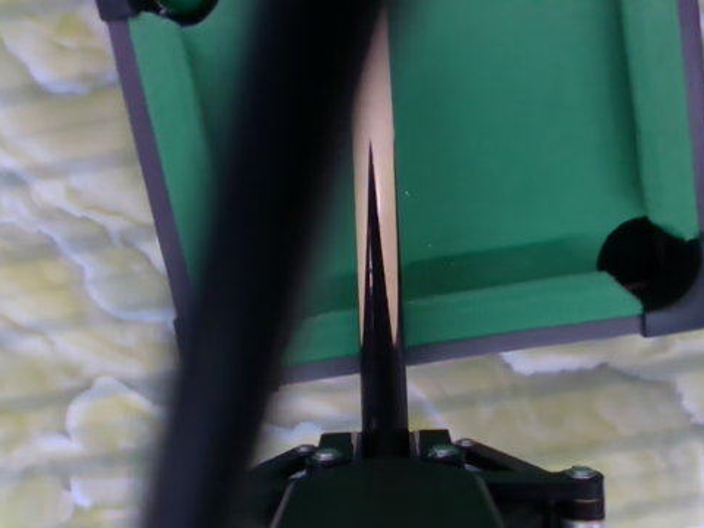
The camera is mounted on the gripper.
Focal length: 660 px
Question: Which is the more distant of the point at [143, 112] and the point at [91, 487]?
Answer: The point at [91, 487].

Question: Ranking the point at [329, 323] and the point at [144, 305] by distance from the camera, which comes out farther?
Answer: The point at [144, 305].

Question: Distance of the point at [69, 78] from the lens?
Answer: 13.4 inches.

